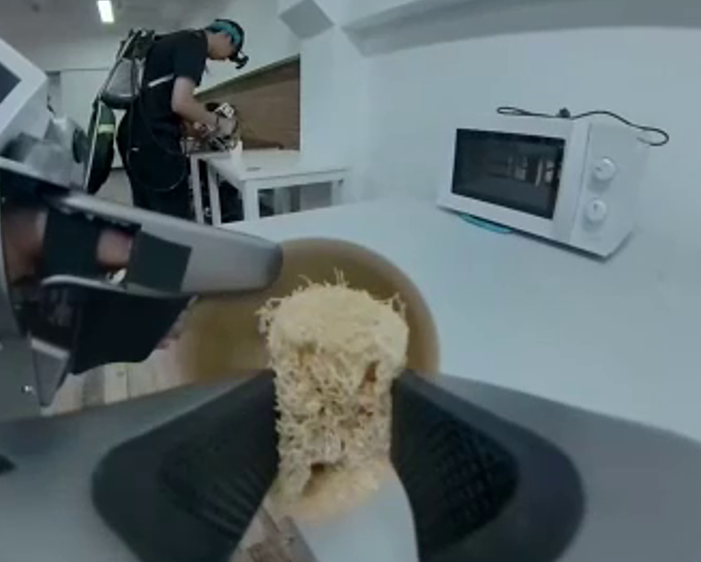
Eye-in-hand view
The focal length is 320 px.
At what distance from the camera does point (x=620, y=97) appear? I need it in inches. 27.9
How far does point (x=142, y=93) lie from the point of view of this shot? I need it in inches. 44.7
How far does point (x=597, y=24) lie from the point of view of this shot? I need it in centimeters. 66.5
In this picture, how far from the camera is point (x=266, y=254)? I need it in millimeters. 141
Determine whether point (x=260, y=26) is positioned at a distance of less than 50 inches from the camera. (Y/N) N
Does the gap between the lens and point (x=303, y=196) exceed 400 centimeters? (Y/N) N
